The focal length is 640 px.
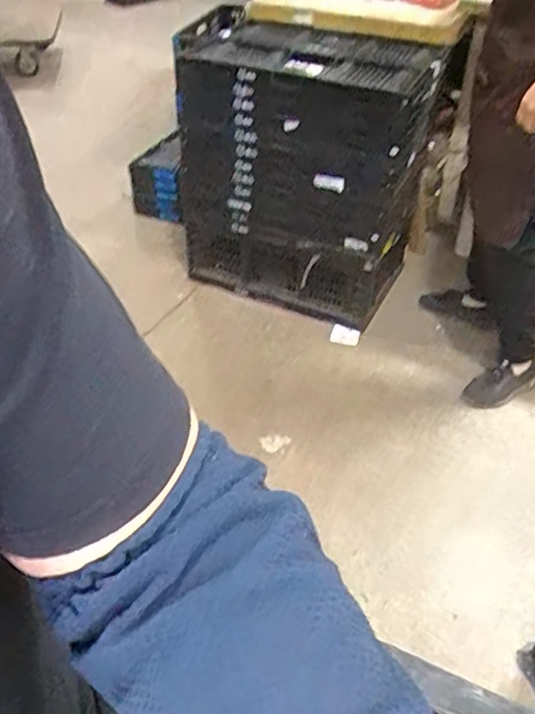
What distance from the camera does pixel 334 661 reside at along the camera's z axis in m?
0.25

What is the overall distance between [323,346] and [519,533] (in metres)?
0.78

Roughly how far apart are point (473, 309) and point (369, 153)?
0.62 meters

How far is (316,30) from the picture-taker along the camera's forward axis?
1.79 meters

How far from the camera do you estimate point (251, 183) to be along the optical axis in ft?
6.02

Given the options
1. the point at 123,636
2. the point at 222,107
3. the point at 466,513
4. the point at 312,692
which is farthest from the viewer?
the point at 222,107

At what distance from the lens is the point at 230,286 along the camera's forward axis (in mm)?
2057

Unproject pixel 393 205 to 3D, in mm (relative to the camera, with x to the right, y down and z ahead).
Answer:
(349, -419, 1786)

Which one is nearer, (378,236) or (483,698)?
(483,698)

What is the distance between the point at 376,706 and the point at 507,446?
5.075ft

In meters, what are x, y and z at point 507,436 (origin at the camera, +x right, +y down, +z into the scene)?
(0.628, 0.207, 1.700)

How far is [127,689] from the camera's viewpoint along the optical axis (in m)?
0.26

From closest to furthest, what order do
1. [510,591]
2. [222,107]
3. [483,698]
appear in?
[483,698], [510,591], [222,107]

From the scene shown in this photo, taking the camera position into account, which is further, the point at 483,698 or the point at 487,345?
the point at 487,345

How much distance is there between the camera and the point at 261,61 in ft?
5.49

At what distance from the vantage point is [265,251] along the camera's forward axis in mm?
1977

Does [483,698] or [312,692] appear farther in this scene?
[483,698]

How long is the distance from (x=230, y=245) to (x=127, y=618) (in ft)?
5.85

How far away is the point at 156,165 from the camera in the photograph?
7.618ft

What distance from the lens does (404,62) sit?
1545 millimetres

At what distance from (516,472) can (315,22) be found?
1351 mm

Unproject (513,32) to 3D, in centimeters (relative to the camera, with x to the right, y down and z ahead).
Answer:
(46.8, -61.7, 123.8)

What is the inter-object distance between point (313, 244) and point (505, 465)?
796 mm
